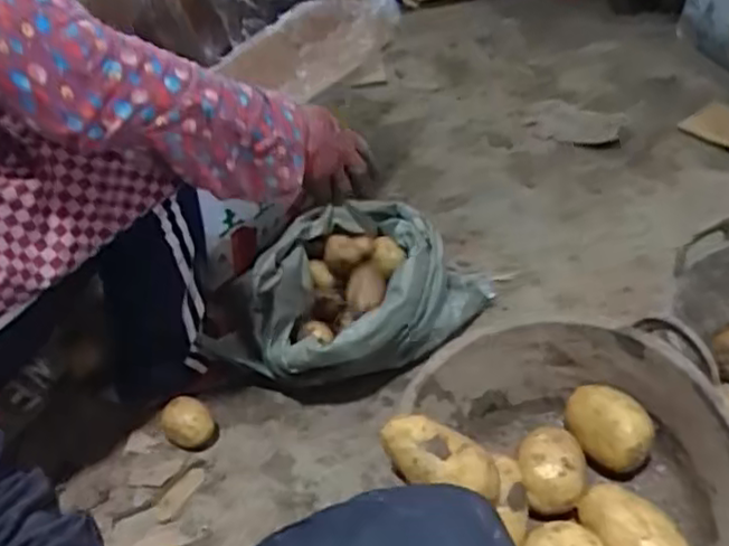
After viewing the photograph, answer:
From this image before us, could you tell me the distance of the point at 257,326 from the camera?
1.01m

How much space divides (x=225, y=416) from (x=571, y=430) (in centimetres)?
43.9

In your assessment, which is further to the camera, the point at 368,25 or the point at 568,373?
the point at 368,25

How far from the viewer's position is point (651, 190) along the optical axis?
1327 millimetres

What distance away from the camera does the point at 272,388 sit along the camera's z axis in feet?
3.38

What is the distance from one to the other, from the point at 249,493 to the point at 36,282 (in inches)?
14.59

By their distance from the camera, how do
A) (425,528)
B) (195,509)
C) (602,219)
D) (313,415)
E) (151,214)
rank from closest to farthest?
(425,528), (151,214), (195,509), (313,415), (602,219)

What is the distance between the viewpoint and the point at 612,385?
36.21 inches

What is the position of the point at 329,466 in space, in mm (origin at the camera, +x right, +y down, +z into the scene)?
(-44, 240, 953)

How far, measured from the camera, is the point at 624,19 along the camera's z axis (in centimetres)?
180.0

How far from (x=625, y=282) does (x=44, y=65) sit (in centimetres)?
91.6

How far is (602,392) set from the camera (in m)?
0.91

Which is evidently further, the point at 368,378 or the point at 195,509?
the point at 368,378

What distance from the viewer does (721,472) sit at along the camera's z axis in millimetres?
812

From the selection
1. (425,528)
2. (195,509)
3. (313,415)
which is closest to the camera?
(425,528)

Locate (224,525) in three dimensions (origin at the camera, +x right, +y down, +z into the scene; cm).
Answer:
(-16.4, 29.5, 89.6)

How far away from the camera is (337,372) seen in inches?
39.78

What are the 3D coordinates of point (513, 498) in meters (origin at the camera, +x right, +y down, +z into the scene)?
(0.158, 0.239, 0.810)

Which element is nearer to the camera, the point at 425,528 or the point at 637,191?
the point at 425,528

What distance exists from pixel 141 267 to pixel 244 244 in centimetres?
29.7

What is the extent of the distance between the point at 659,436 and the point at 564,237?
1.522ft

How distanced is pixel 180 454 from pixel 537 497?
0.44 meters

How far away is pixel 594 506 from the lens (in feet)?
2.68
